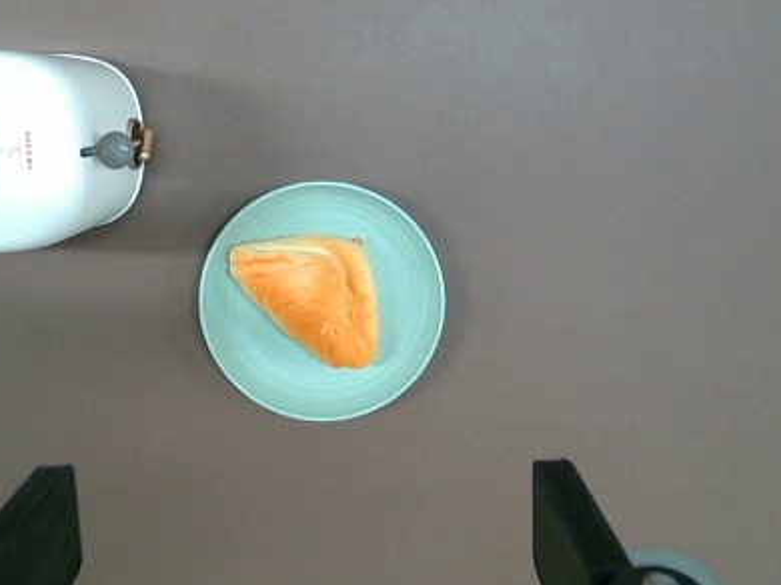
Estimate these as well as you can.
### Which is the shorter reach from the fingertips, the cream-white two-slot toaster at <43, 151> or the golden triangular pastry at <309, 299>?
Looks like the cream-white two-slot toaster.

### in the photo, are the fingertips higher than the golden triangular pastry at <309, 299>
No.

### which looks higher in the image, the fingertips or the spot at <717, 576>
The fingertips are higher in the image.

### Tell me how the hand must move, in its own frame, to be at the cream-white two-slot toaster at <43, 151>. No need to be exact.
It's 0.19 m left, 0.04 m up and 0.32 m forward in the gripper's frame.

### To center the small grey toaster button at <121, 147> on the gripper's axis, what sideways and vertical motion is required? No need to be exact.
The sideways and vertical offset from the gripper's axis to the small grey toaster button at <121, 147> is 0.15 m left and 0.04 m up.

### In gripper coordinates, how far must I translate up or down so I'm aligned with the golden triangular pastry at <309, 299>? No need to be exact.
The up/down move of the end effector in its own frame that lines it up with the golden triangular pastry at <309, 299> is 0.09 m down.

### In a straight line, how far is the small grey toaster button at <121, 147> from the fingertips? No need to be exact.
Something like 0.39 m.

